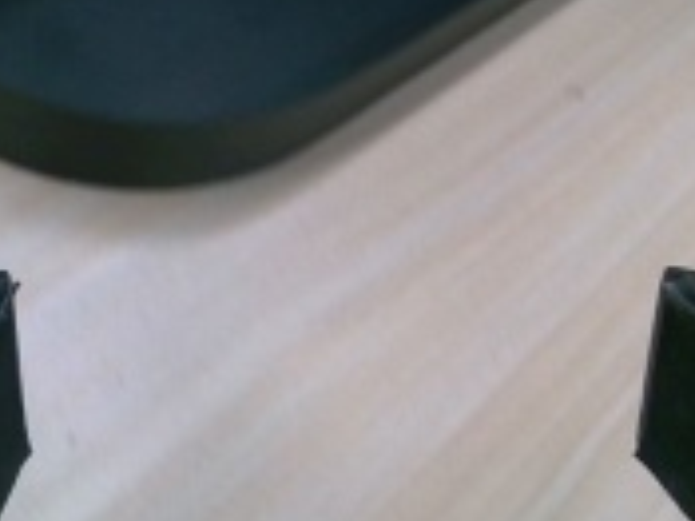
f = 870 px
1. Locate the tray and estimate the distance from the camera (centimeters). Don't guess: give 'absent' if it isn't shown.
(204,129), 17.9 cm
